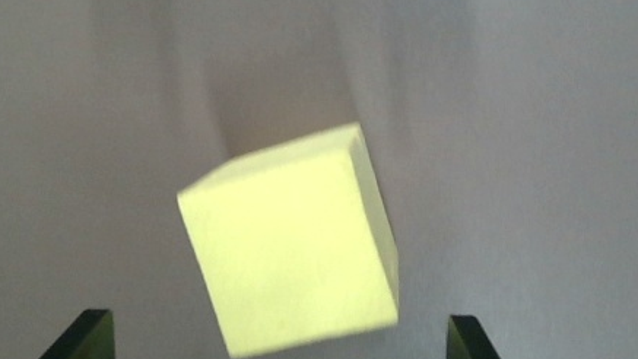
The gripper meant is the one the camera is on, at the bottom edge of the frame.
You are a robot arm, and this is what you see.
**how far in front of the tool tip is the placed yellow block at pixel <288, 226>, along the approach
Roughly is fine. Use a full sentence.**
The gripper's remaining advance to be level with the placed yellow block at pixel <288, 226> is 0.02 m.

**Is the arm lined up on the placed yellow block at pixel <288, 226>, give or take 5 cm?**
yes

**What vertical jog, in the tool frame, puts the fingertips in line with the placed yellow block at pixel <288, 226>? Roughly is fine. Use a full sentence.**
In the gripper's frame, the vertical correction needed to align with the placed yellow block at pixel <288, 226> is 0.03 m up.

